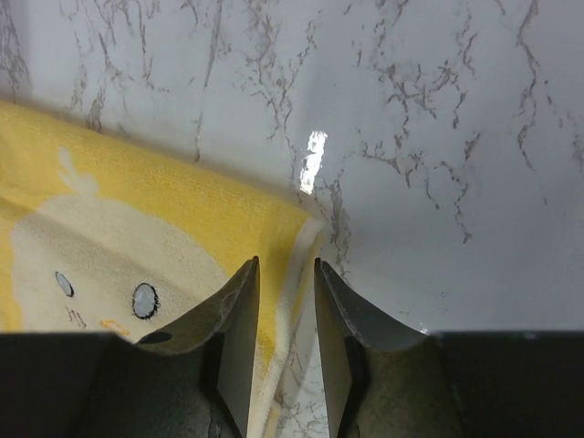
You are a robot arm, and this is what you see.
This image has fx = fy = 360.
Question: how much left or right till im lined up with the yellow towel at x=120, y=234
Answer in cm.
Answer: left by 9.4 centimetres

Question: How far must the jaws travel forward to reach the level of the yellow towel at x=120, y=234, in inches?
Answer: 1.8 inches

